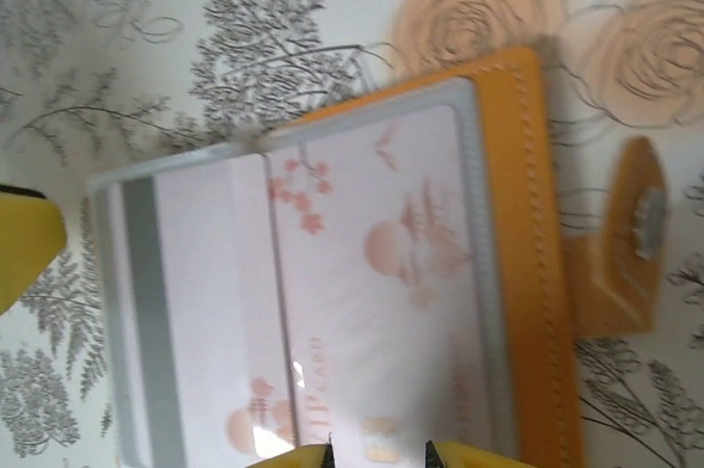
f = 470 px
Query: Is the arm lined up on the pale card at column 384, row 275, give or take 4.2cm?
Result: Yep
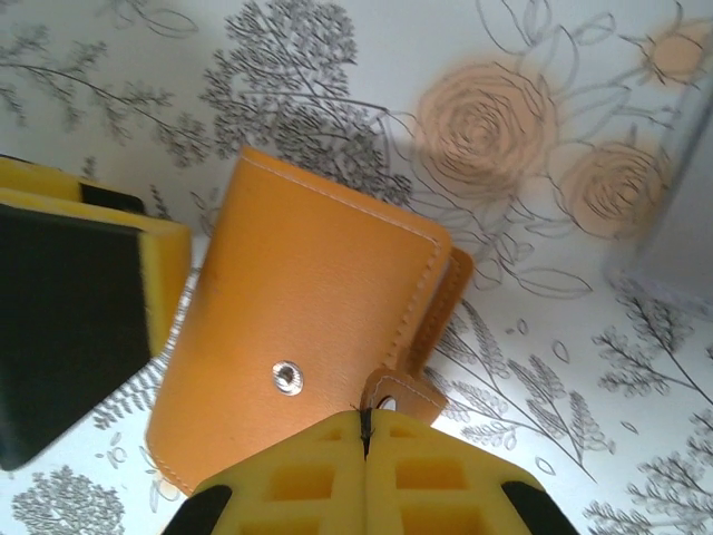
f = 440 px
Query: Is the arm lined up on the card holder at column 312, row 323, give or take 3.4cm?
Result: Yep
